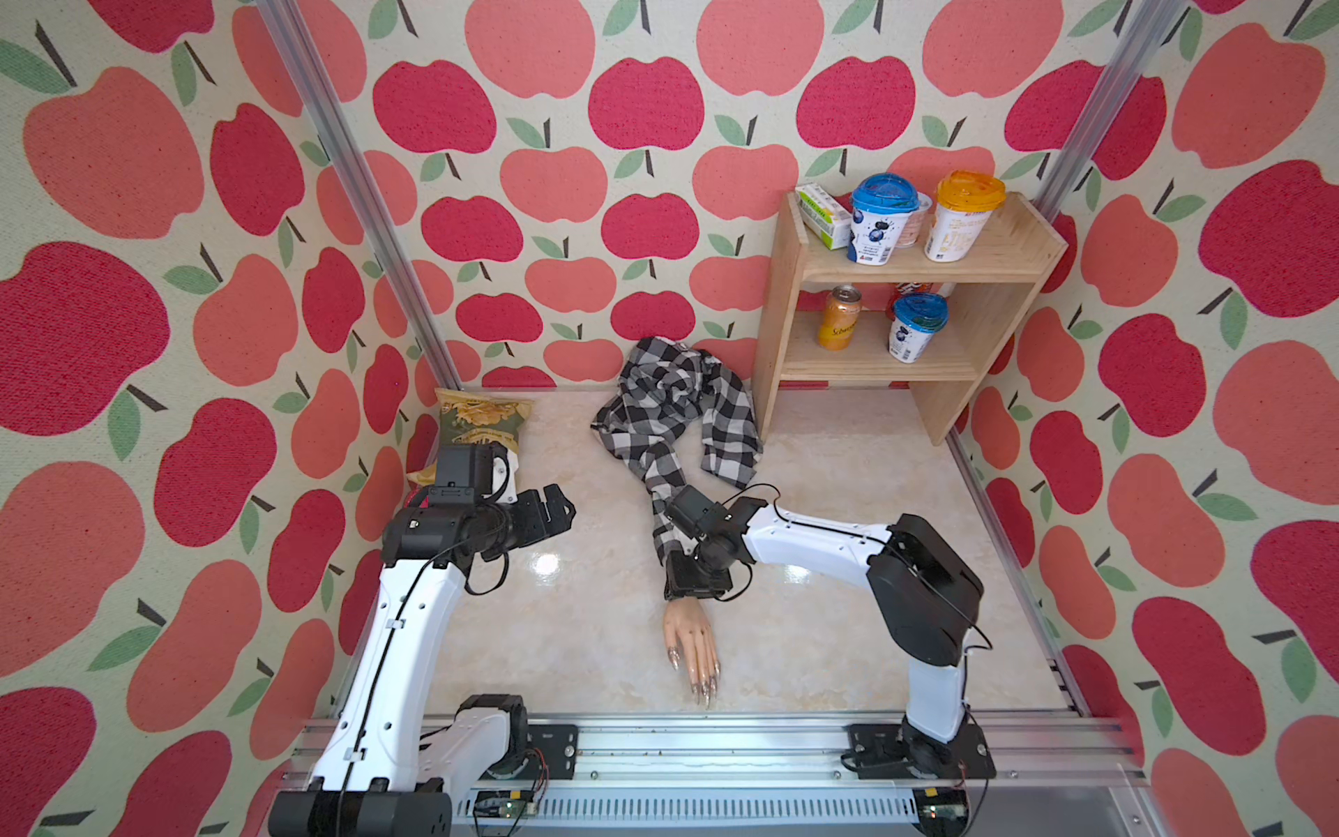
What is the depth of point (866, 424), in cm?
117.9
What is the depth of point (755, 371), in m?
1.199
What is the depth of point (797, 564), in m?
0.613
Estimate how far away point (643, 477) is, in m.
1.037
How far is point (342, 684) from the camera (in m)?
0.866
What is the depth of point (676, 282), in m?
1.063
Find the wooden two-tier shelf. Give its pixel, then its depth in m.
(906, 318), 0.918 m
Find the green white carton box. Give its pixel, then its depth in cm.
(826, 217), 83.4 cm
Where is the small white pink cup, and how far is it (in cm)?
(909, 234), 83.4 cm
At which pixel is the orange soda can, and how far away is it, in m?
(838, 320), 0.942 m
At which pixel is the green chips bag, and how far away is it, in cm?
(465, 418), 106.8 cm
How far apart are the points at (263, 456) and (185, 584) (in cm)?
17.8
